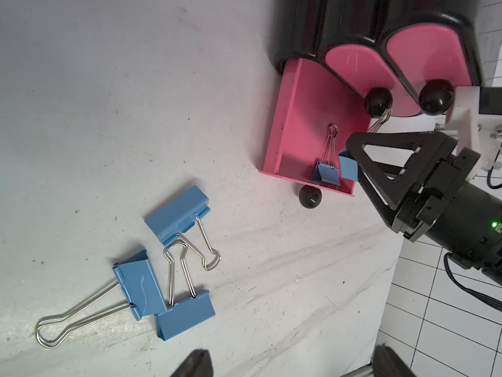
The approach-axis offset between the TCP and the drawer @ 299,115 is 275 millimetres.
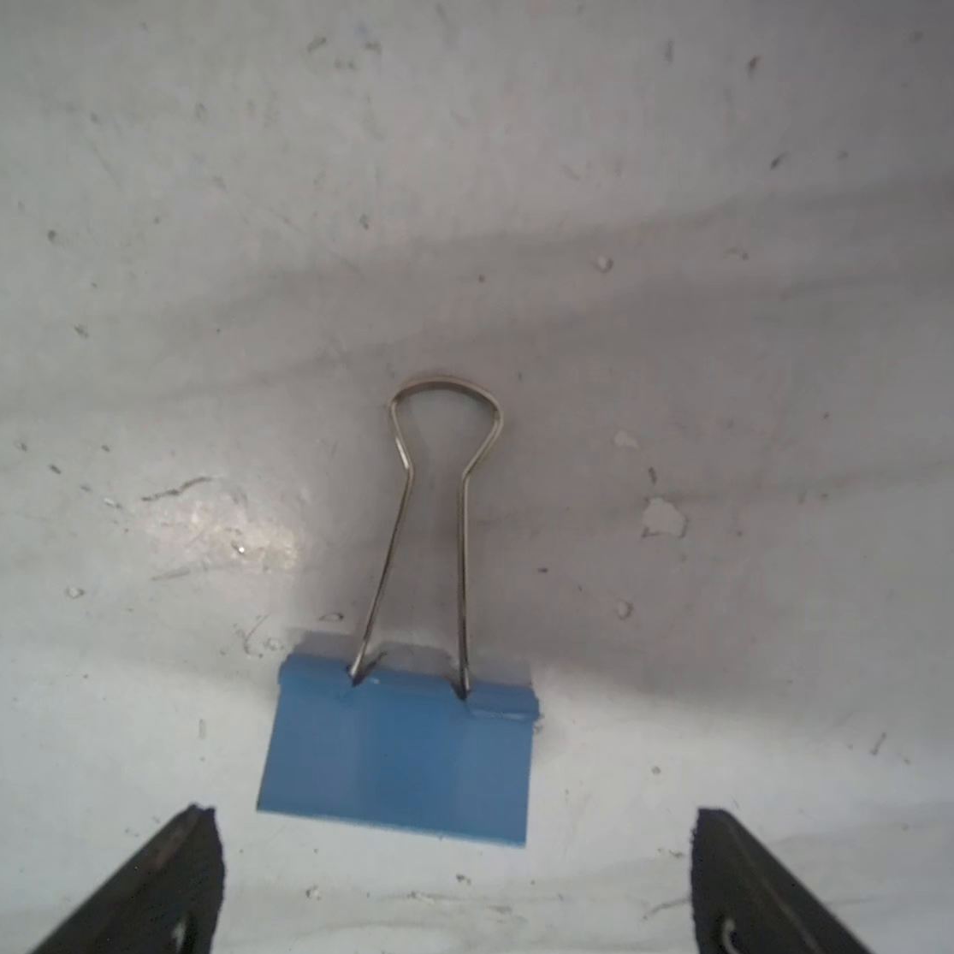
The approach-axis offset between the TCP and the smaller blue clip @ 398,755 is 16 millimetres.
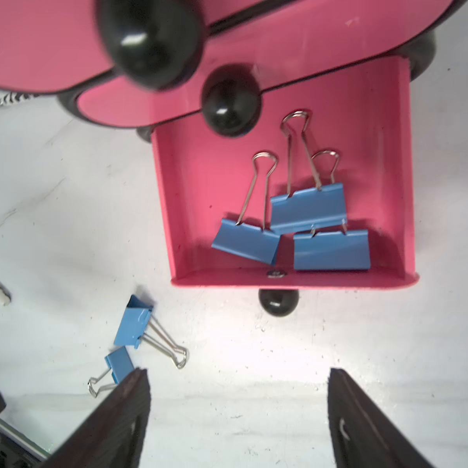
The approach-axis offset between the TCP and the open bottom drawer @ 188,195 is 151 millimetres.
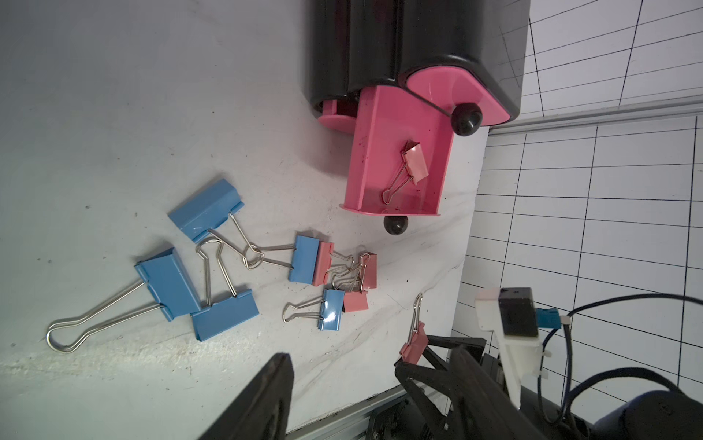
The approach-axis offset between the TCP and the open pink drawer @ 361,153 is 174 millimetres.
